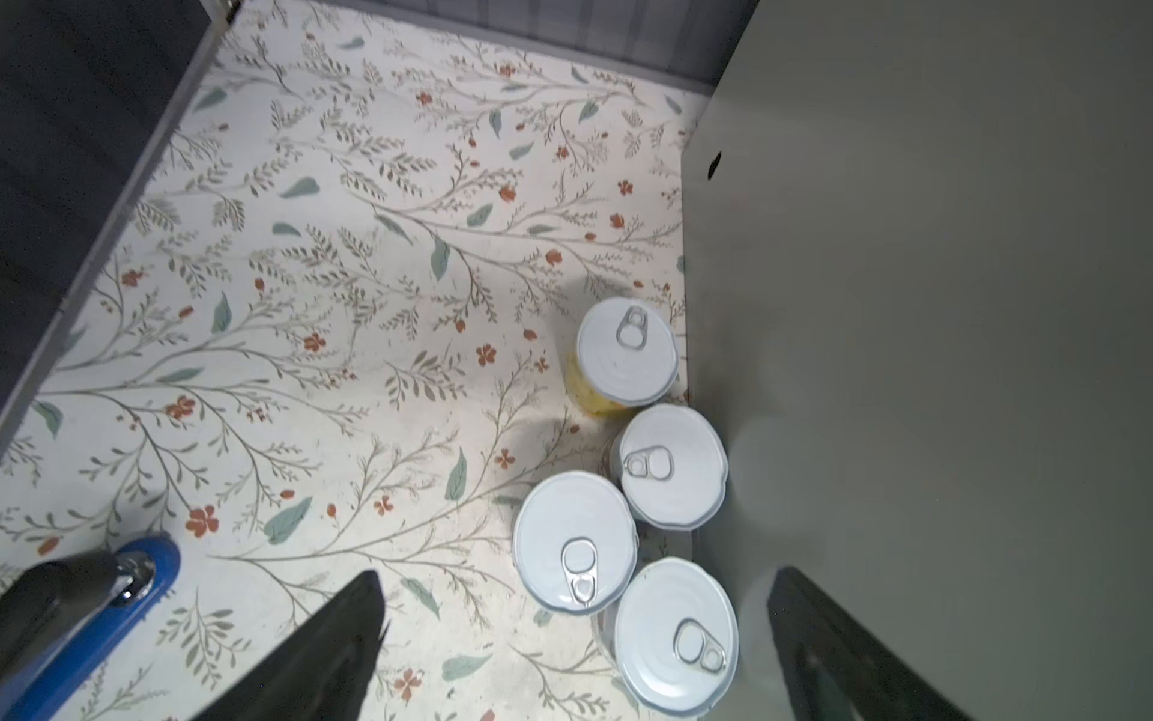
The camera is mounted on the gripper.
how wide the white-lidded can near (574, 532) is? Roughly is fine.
0.07 meters.
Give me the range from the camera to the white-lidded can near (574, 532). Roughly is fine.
0.24 meters.
